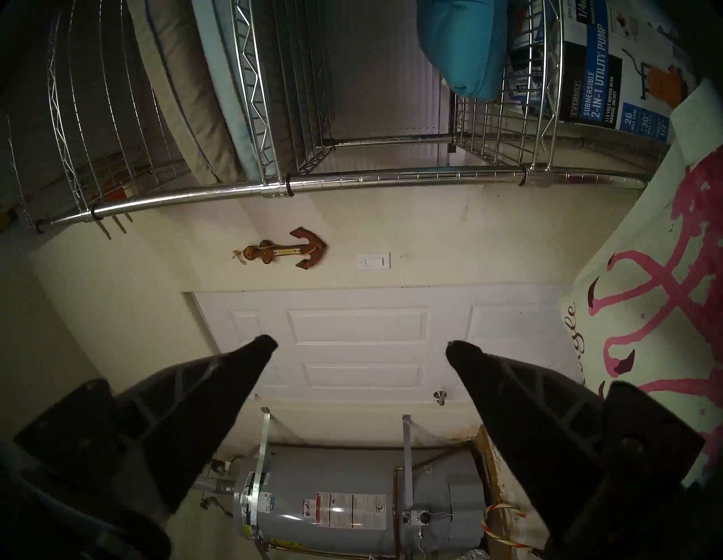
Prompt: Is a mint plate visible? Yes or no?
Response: No.

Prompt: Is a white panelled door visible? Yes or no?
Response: Yes.

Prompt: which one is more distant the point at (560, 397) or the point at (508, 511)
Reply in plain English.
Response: Probably the point at (508, 511).

